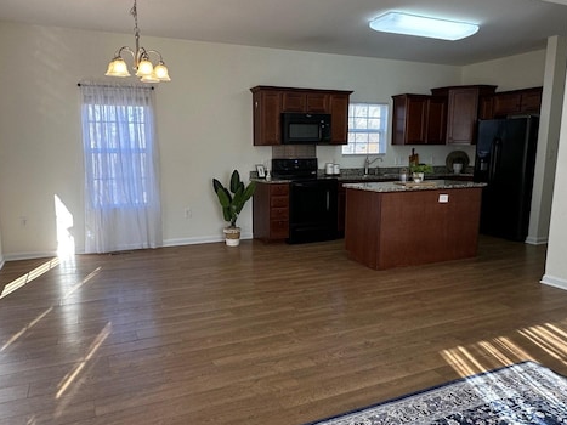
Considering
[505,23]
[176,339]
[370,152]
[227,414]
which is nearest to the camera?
[227,414]

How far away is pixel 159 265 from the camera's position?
15.1 feet

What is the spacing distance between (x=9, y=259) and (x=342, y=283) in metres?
3.98

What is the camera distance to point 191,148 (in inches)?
217

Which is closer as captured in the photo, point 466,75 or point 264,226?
point 264,226

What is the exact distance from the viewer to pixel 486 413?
6.82 ft

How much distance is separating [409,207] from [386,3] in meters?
2.11

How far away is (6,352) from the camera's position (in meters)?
2.55

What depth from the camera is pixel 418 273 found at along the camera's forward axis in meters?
4.37

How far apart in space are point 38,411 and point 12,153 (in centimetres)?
373

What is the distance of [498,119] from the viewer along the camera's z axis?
6.21 meters

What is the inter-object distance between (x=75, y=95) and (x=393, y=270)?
14.2ft

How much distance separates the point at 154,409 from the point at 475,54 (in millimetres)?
6609

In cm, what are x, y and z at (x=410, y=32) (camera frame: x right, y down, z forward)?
(140, -199, 452)

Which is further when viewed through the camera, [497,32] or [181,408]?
[497,32]

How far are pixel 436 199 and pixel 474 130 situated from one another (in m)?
2.64

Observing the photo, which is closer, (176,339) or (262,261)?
(176,339)

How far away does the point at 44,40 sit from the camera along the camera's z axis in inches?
182

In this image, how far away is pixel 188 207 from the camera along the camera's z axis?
5.59 meters

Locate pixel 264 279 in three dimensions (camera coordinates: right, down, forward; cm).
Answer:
(-21, 69, 413)

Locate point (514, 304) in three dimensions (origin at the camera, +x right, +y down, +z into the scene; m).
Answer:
(1.97, 0.79, 3.58)

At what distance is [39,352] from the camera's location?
2554 millimetres

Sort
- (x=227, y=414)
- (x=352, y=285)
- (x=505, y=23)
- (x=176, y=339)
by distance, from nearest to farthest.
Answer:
(x=227, y=414) < (x=176, y=339) < (x=352, y=285) < (x=505, y=23)
